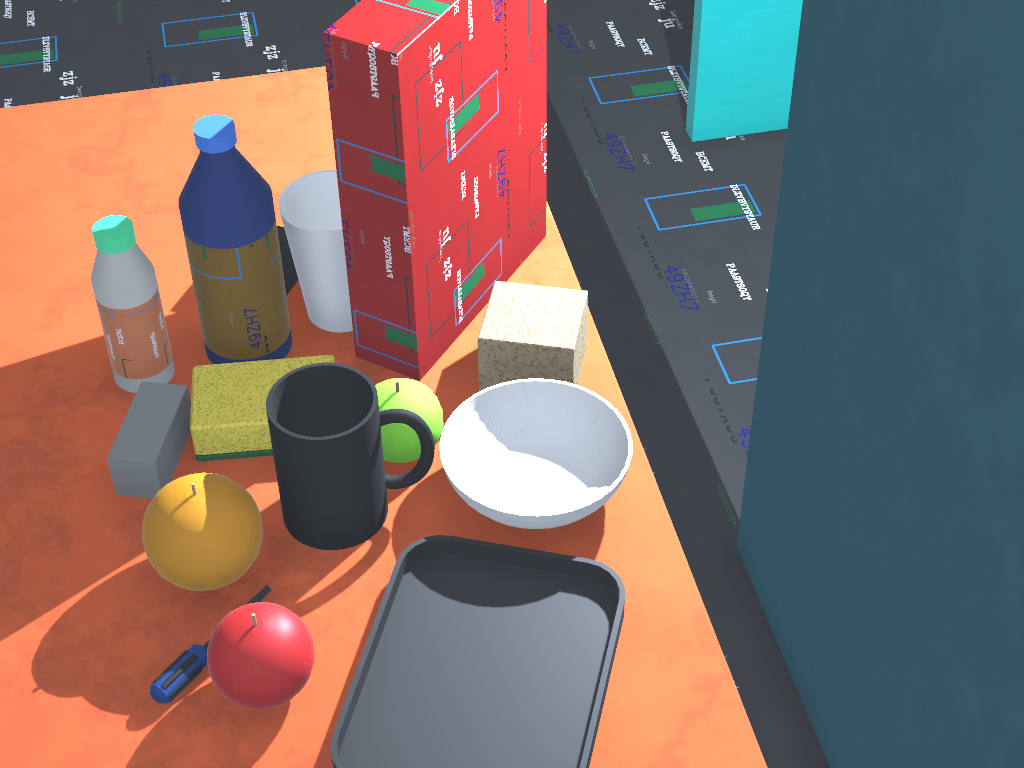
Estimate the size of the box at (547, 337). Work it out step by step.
Physical span ≈ 8.7 cm
Opposite edges: (478, 336), (586, 338)
Span in the image = √((586 - 478)² + (338 - 336)²) = 108 px
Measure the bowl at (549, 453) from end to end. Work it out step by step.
Physical span ≈ 13.8 cm
Opposite edges: (440, 453), (631, 453)
Span in the image = 631 - 440 = 191 px
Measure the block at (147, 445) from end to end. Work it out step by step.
Physical span ≈ 9.2 cm
Opposite edges: (127, 495), (174, 384)
Span in the image = √((174 - 127)² + (495 - 384)²) = 121 px
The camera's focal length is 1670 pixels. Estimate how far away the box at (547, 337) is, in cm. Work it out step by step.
Depth = focal length × physical span / span in the image = 1670 × 8.7 / 108 = 134.5 cm
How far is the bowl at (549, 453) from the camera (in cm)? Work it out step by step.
Depth = focal length × physical span / span in the image = 1670 × 13.8 / 191 = 120.7 cm
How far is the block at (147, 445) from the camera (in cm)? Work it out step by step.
Depth = focal length × physical span / span in the image = 1670 × 9.2 / 121 = 127.0 cm
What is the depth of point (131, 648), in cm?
112.9
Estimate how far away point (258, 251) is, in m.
1.253
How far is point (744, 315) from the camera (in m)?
2.675
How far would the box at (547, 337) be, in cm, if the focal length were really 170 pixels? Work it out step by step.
Depth = focal length × physical span / span in the image = 170 × 8.7 / 108 = 13.7 cm
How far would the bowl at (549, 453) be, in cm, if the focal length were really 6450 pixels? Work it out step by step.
Depth = focal length × physical span / span in the image = 6450 × 13.8 / 191 = 466.0 cm
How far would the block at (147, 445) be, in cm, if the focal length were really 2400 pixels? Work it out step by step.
Depth = focal length × physical span / span in the image = 2400 × 9.2 / 121 = 182.5 cm
